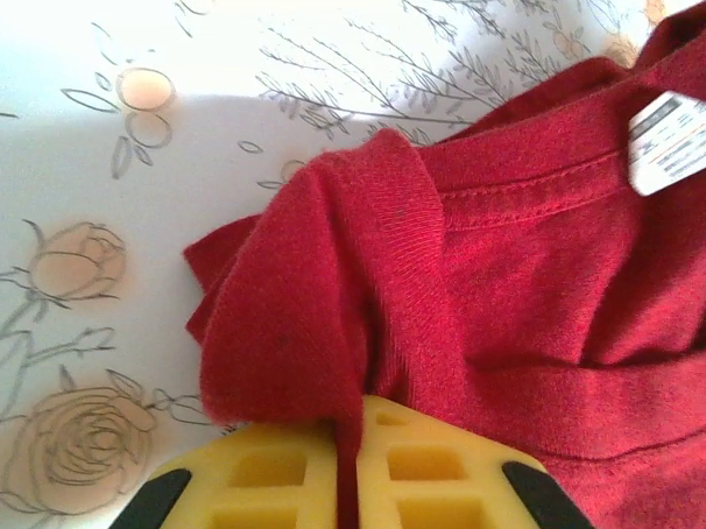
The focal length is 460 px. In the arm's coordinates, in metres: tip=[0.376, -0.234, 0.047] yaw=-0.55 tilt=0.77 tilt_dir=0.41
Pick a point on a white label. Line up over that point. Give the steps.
White label: pixel (670, 141)
Spot straight below the gripper: (290, 397)
Offset right in the image ~ 0.074 m
Offset up in the image ~ 0.062 m
Image right, in the arm's axes = (cos(yaw), sin(yaw)) = (cos(-0.55), sin(-0.55)) = (0.853, -0.523)
Image up, in the arm's axes = (-sin(yaw), cos(yaw)) = (0.523, 0.853)
Move = offset right * image right + offset up * image up = 0.074 * (0.853, -0.523) + 0.062 * (0.523, 0.853) = (0.096, 0.014) m
Target = tip + move = (0.376, -0.234) + (0.096, 0.014) = (0.472, -0.220) m
Distance to move = sqrt(0.096**2 + 0.014**2) = 0.097 m
Lined up before moving (within 0.02 m)? 0.097 >= 0.02, so no
